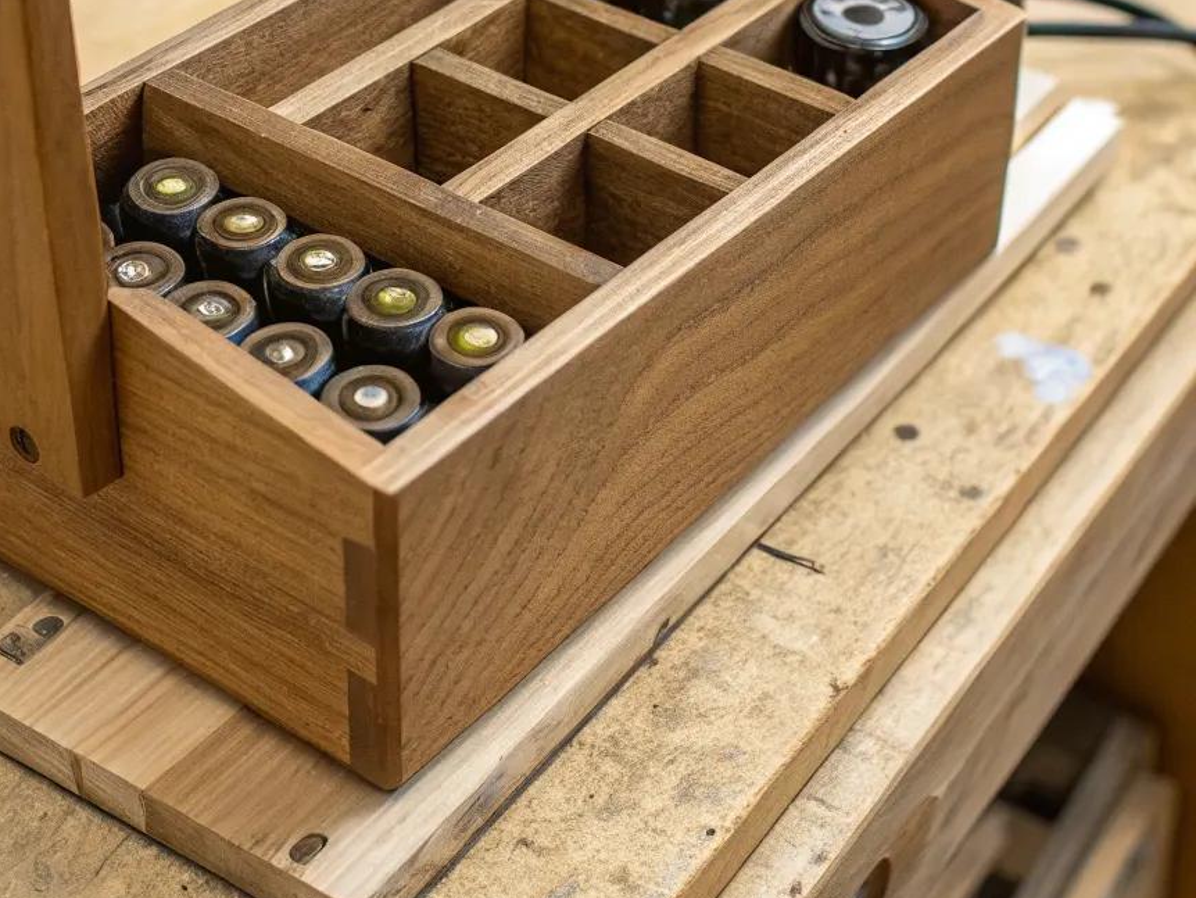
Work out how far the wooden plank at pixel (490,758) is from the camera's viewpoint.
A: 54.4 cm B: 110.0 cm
B
